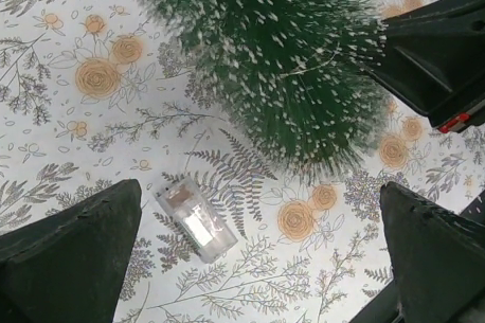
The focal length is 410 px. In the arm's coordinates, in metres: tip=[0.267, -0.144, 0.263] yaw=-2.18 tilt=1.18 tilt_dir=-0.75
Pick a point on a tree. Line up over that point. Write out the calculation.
Tree: pixel (307, 24)
Where the gripper would land: (174, 232)
Offset right in the image: about 0.031 m
Offset up in the image: about 0.086 m
Image right, in the arm's axes = (cos(yaw), sin(yaw)) = (cos(-2.18), sin(-2.18)) = (-0.572, -0.820)
Image up, in the arm's axes = (-sin(yaw), cos(yaw)) = (0.820, -0.572)
Move = offset right * image right + offset up * image up = 0.031 * (-0.572, -0.820) + 0.086 * (0.820, -0.572) = (0.053, -0.075) m
Goal = tip + move = (0.267, -0.144) + (0.053, -0.075) = (0.320, -0.219) m
Distance to move = sqrt(0.053^2 + (-0.075)^2) = 0.092 m
Lined up to begin with (within 0.02 m)? 0.092 >= 0.02, so no
